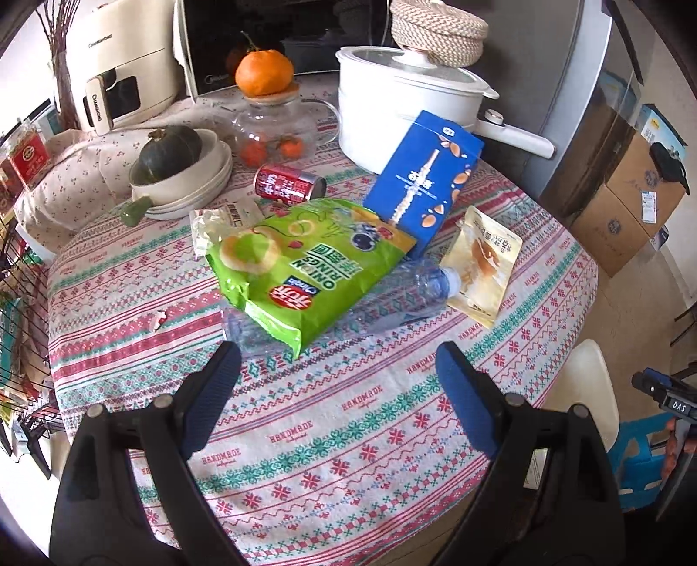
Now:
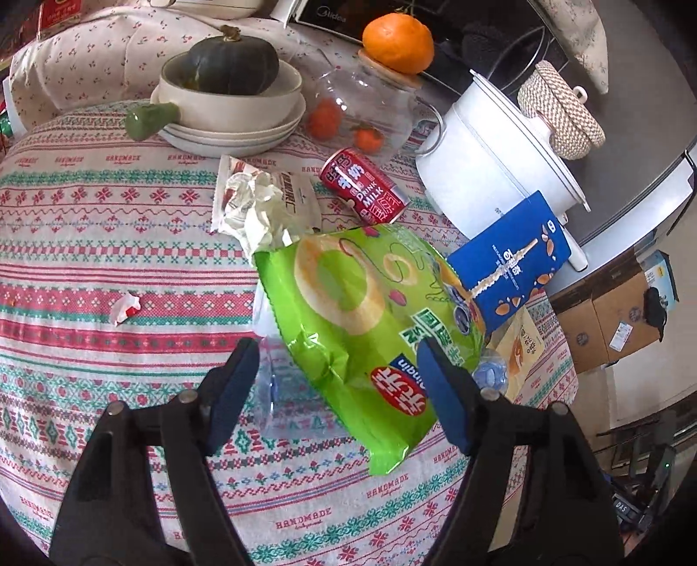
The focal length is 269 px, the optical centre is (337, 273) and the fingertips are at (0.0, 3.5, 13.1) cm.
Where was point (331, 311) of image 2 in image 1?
[242, 266]
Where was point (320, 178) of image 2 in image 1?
[258, 195]
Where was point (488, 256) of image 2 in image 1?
[396, 186]
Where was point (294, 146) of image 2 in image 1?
[237, 182]
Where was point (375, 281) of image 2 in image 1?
[276, 240]
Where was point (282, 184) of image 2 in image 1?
[228, 211]
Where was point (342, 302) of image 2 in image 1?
[251, 260]
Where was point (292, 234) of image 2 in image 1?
[223, 236]
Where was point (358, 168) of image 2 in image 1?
[272, 176]
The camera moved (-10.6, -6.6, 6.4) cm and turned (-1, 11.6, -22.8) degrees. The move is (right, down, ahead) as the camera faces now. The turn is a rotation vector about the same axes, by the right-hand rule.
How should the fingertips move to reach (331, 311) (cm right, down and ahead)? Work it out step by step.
Match in image 1: (242, 266)
Lens distortion: small
With the camera's turn undone = (242, 266) rotated by (1, -11.6, 22.8) degrees = (189, 209)
Disparity in x = 189 - 331 = -142 px
Pixels from centre = 189 - 337 = -148 px
Depth = (focal length * move right - pixels from centre * move ahead) / disparity = (269 * (-10.6) - (-148) * 6.4) / (-142) = (-2851.4 - (-947.2)) / (-142) = -1904.2 / (-142) = 13.4 cm
Right of the camera = (x - centre x) * depth / focal length = (331 - 337) * 13.4 / 269 = -0.3 cm
Down from the camera = (y - centre y) * depth / focal length = (311 - 273) * 13.4 / 269 = 1.9 cm
Offset = (right, down, depth) - fingertips = (-0.3, 1.9, 13.4) - (0.0, 3.5, 13.1) = (-0.3, -1.6, 0.3) cm
Between the fingers? maybe
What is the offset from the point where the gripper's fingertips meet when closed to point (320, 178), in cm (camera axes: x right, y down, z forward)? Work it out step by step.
Match in image 1: (258, 195)
Lens distortion: small
With the camera's turn undone = (258, 195) rotated by (1, -11.6, 22.8) degrees = (237, 146)
Disparity in x = 237 - 320 = -83 px
Pixels from centre = 237 - 337 = -100 px
Depth = (focal length * move right - pixels from centre * move ahead) / disparity = (269 * (-10.6) - (-100) * 6.4) / (-83) = (-2851.4 - (-640)) / (-83) = -2211.4 / (-83) = 26.6 cm
Right of the camera ≈ -1.7 cm
Down from the camera ≈ -9.9 cm
Offset = (right, down, depth) - fingertips = (-1.7, -9.9, 26.6) - (0.0, 3.5, 13.1) = (-1.7, -13.4, 13.5) cm
Between the fingers? no
